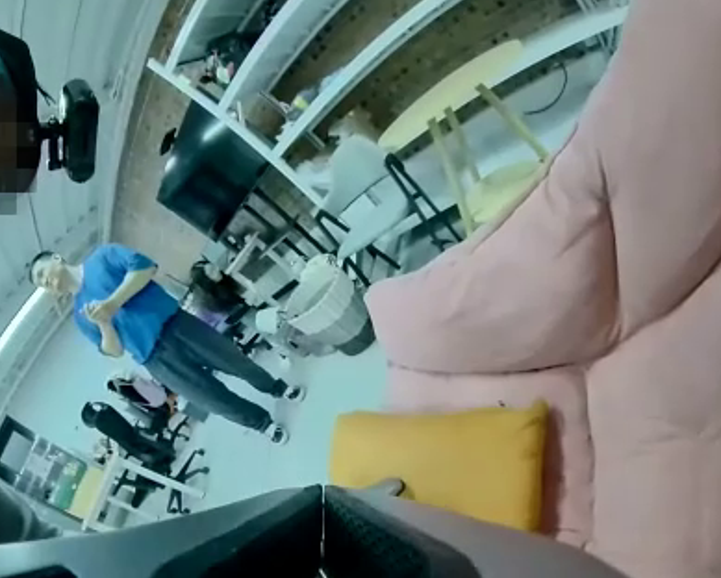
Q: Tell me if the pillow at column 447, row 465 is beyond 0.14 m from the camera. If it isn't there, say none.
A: yes
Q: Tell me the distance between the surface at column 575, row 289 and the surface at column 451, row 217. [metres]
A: 1.62
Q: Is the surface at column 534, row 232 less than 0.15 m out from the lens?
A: no
